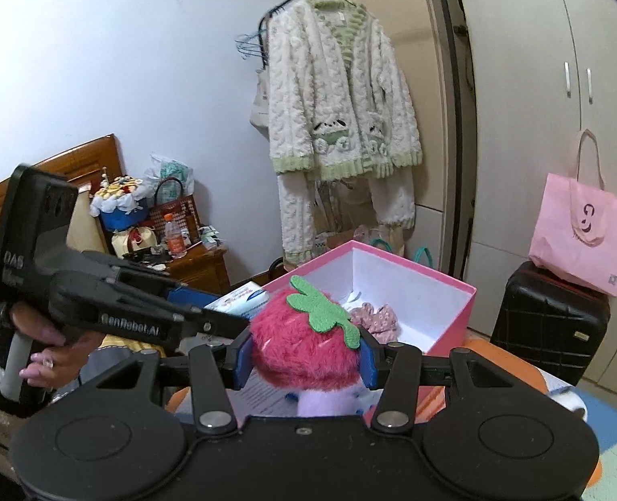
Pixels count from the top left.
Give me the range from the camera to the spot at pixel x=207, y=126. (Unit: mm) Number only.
1266
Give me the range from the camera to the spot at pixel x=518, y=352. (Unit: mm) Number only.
684
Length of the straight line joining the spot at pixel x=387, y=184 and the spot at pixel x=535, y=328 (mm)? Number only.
765
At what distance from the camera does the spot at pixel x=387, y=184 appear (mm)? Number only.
1151
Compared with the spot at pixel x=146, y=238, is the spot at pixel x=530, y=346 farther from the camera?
no
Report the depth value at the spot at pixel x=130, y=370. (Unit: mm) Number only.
73
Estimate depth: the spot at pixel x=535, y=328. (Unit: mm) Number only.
631
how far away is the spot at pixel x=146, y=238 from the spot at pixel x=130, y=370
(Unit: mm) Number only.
1162
